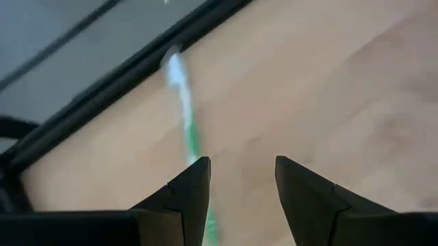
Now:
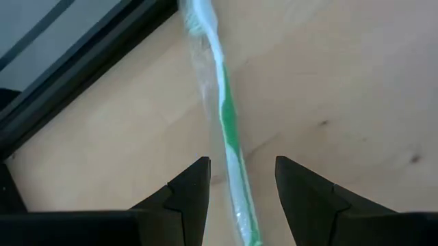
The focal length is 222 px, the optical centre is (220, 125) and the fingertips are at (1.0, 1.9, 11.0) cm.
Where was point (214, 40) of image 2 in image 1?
[184, 88]
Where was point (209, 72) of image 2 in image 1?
[180, 109]
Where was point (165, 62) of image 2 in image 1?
[150, 102]
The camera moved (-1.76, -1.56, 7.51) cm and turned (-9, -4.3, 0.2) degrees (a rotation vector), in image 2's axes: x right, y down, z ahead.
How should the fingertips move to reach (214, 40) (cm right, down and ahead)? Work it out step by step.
In image 1: (184, 88)
Lens distortion: small, but the parallax is too slight for a reliable depth
Estimated depth ≈ 14.3 cm
Right of the camera = (x − centre x) × depth / focal length = (214 − 220) × 14.3 / 222 = -0.4 cm
Down from the camera = (y − centre y) × depth / focal length = (40 − 125) × 14.3 / 222 = -5.5 cm
From the fingertips = (right, down, depth) − fingertips = (-0.4, -5.5, 14.3) − (1.0, 1.9, 11.0) = (-1.4, -7.4, 3.3) cm
Is that point where the fingertips would close? no
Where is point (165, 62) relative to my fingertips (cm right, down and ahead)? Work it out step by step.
In image 1: (150, 102)
Lens distortion: small
Corrected for the turn = (150, 102) rotated by (9, 4.3, -0.2) degrees = (166, 67)
Shift in y = 67 − 62 = 5 px, too small to triangulate
Estimated depth ≈ 16.0 cm
Right of the camera = (x − centre x) × depth / focal length = (165 − 220) × 16.0 / 222 = -4.0 cm
Down from the camera = (y − centre y) × depth / focal length = (62 − 125) × 16.0 / 222 = -4.5 cm
From the fingertips = (right, down, depth) − fingertips = (-4.0, -4.5, 16.0) − (1.0, 1.9, 11.0) = (-5.0, -6.4, 5.0) cm
Is that point where the fingertips would close? no
